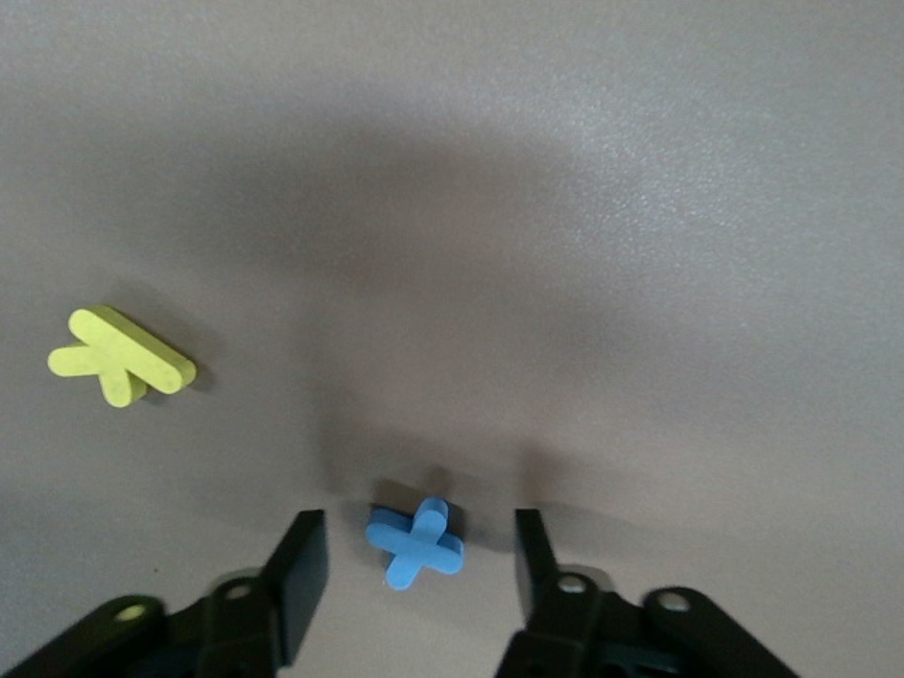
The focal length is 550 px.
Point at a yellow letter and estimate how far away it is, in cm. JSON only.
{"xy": [120, 358], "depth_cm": 14.5}
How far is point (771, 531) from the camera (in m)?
0.158
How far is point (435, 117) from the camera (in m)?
0.132
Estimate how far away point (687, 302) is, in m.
0.141
